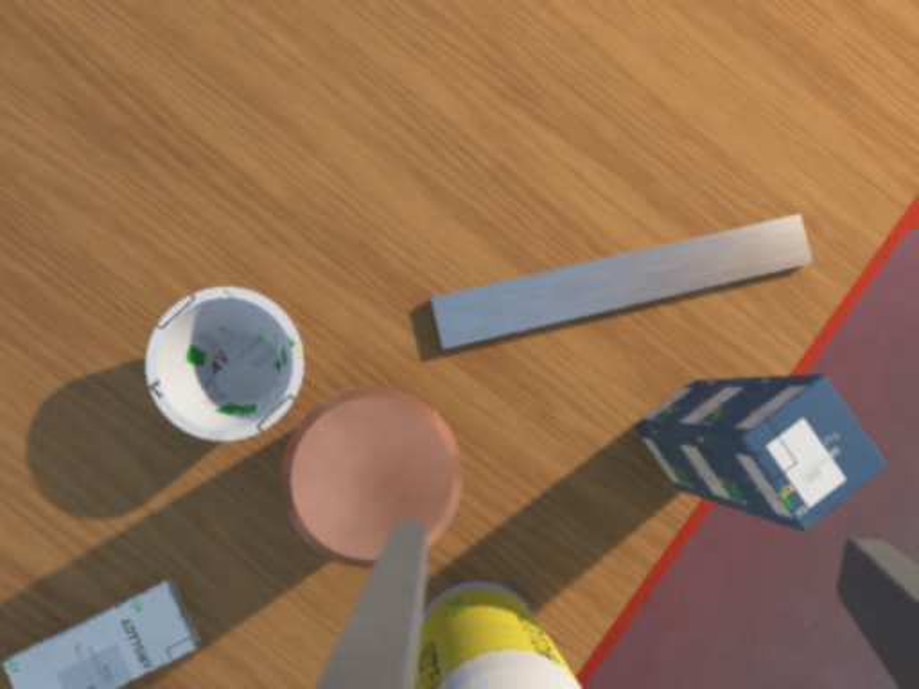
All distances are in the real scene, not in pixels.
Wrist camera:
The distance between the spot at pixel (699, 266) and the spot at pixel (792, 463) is 15.0 centimetres.
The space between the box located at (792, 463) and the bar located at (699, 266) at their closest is 4.7 centimetres.
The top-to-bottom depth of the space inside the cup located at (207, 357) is 5.0 centimetres.
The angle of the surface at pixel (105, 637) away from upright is 90 deg.
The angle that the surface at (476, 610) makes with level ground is 90 deg.
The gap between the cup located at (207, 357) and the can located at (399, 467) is 1.3 centimetres.
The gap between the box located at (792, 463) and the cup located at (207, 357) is 17.2 centimetres.
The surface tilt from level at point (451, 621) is 90 deg.
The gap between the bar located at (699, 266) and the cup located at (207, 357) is 7.4 centimetres.
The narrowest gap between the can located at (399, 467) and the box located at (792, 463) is 10.4 centimetres.
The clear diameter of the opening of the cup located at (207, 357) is 6.0 centimetres.
